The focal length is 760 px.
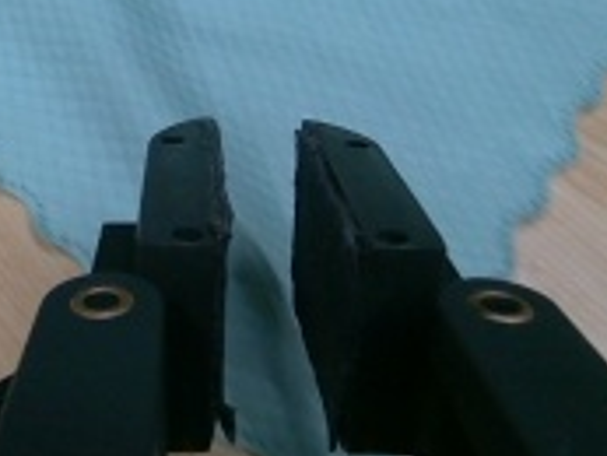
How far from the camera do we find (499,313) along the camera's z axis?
75mm

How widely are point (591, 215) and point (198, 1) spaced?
3.20 inches

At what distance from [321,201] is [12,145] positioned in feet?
0.214

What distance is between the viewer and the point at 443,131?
14.1cm

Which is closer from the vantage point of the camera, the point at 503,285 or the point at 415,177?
the point at 503,285

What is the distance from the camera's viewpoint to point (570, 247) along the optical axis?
135mm

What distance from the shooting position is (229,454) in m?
0.114

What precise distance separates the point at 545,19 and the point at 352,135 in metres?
0.075

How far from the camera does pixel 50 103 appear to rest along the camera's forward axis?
13.2 centimetres

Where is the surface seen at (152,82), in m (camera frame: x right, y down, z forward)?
(-0.028, -0.027, 0.137)

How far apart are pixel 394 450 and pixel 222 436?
3.8 centimetres

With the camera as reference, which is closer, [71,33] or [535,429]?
[535,429]

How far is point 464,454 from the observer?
2.86 inches

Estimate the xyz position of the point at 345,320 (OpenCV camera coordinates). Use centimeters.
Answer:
(0.4, 0.9, 8.1)

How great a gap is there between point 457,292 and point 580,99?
0.280ft

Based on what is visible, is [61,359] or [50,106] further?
[50,106]

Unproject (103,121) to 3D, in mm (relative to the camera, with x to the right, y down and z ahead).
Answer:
(-36, -19, 132)

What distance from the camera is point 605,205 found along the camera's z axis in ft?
0.457

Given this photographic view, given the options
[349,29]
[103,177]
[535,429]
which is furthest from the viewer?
[349,29]

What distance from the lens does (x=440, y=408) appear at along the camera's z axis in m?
0.078

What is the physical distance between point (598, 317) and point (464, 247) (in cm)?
2.3

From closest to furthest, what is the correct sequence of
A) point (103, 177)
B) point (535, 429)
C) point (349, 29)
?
point (535, 429), point (103, 177), point (349, 29)

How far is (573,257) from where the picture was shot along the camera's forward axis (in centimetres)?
13.4
